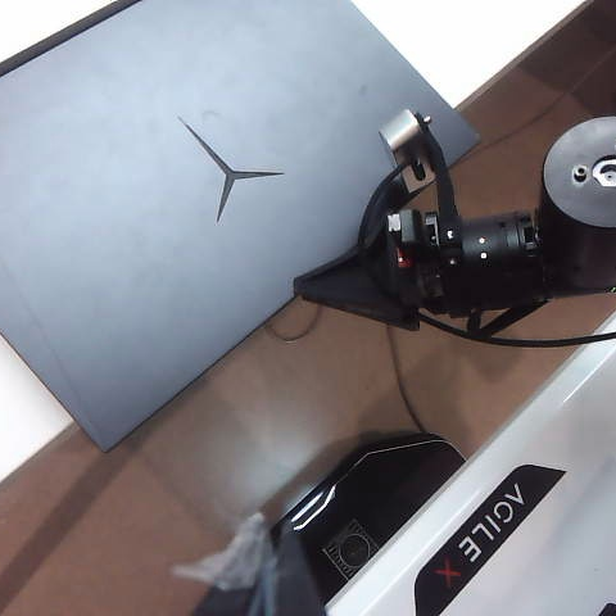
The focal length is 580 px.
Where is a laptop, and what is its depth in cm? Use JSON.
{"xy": [127, 186], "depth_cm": 40.0}
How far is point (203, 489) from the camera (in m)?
1.088
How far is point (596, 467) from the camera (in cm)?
42.7
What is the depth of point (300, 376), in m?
1.185
